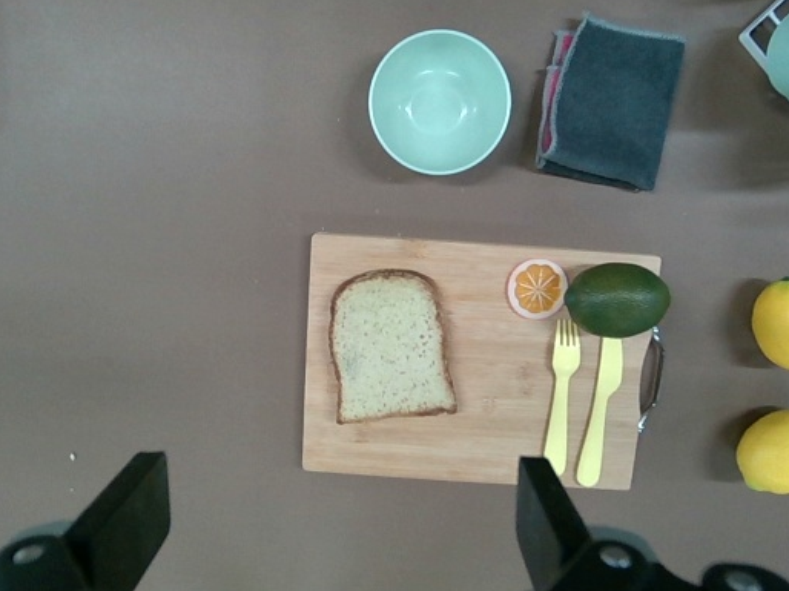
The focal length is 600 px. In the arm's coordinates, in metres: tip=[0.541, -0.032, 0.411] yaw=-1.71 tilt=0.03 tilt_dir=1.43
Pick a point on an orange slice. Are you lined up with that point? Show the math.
Orange slice: at (539, 283)
Going straight down, the gripper lands at: (383, 268)
Offset right in the image: about 0.146 m
Offset up in the image: about -0.015 m
Image right, in the arm's axes = (cos(yaw), sin(yaw)) = (cos(-1.71), sin(-1.71)) = (-0.139, -0.990)
Image up, in the arm's axes = (-sin(yaw), cos(yaw)) = (0.990, -0.139)
Move = offset right * image right + offset up * image up = 0.146 * (-0.139, -0.990) + (-0.015) * (0.990, -0.139) = (-0.035, -0.142) m
New position = tip + move = (0.541, -0.032) + (-0.035, -0.142) = (0.506, -0.174) m
Distance to move = sqrt((-0.035)^2 + (-0.142)^2) = 0.146 m
Lined up (within 0.02 m)? 0.146 >= 0.02, so no
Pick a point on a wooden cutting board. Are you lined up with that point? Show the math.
Wooden cutting board: at (498, 350)
Going straight down, the gripper lands at: (383, 268)
Offset right in the image: about 0.109 m
Offset up in the image: about -0.082 m
Image right, in the arm's axes = (cos(yaw), sin(yaw)) = (cos(-1.71), sin(-1.71)) = (-0.139, -0.990)
Image up, in the arm's axes = (-sin(yaw), cos(yaw)) = (0.990, -0.139)
Move = offset right * image right + offset up * image up = 0.109 * (-0.139, -0.990) + (-0.082) * (0.990, -0.139) = (-0.096, -0.097) m
New position = tip + move = (0.541, -0.032) + (-0.096, -0.097) = (0.445, -0.129) m
Distance to move = sqrt((-0.096)^2 + (-0.097)^2) = 0.136 m
Lined up (within 0.02 m)? 0.136 >= 0.02, so no
